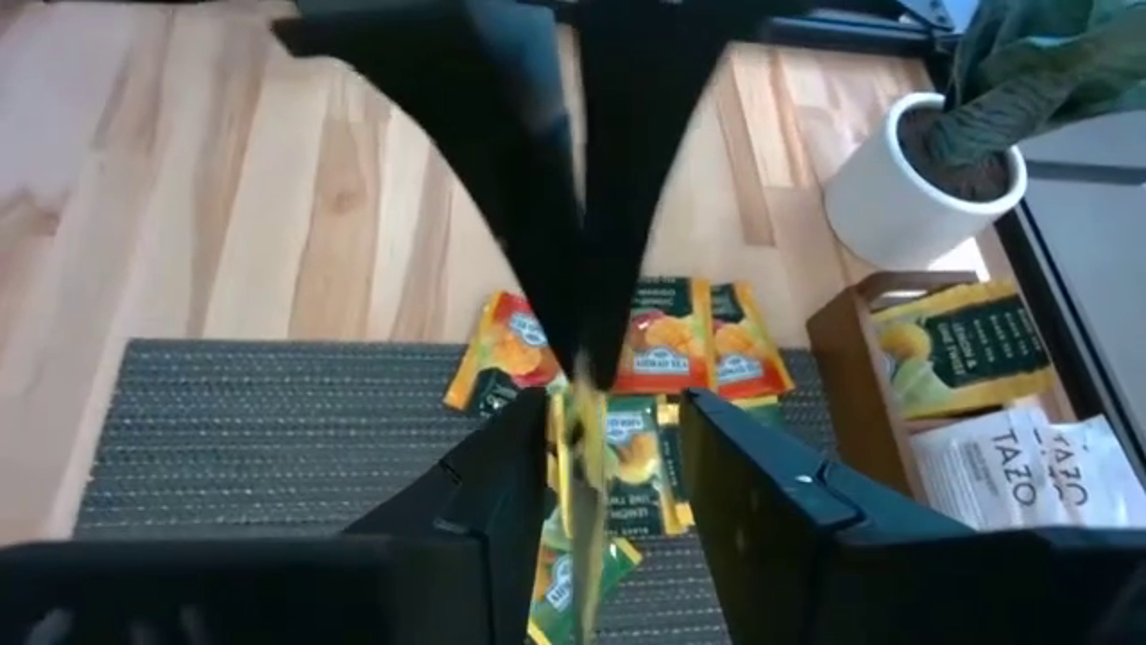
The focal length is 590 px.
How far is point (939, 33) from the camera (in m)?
0.495
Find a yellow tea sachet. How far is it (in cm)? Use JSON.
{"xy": [964, 355], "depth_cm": 32.0}
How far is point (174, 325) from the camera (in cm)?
31.5
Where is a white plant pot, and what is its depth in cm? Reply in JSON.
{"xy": [901, 223], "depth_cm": 36.7}
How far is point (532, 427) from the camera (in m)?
0.087
